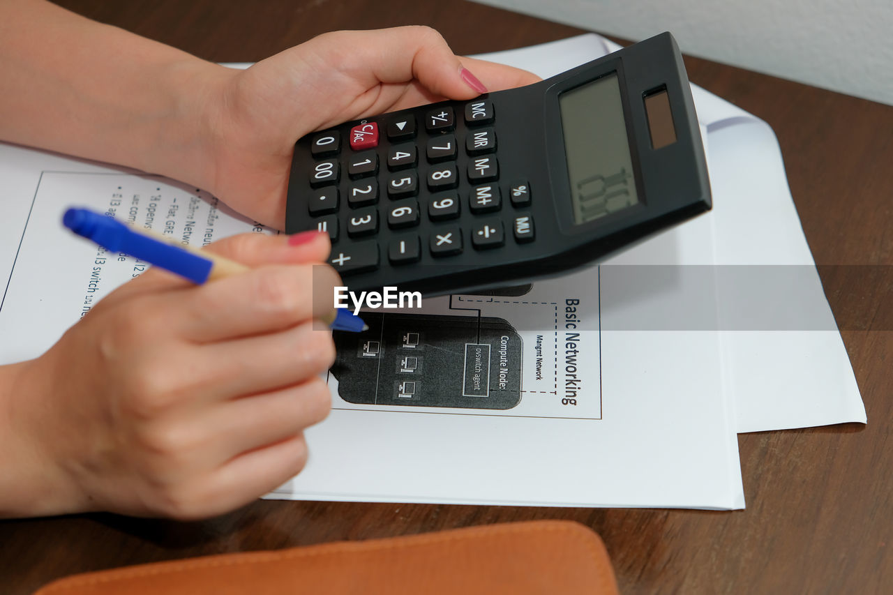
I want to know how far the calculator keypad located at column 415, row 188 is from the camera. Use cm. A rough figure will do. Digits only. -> 40
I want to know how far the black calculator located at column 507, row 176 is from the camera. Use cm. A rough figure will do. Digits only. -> 39
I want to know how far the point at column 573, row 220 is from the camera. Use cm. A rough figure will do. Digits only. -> 37
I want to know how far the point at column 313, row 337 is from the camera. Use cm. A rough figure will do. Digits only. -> 33
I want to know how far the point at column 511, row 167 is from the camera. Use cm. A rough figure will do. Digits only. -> 39
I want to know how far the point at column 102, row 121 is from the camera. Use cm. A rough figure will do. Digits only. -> 45
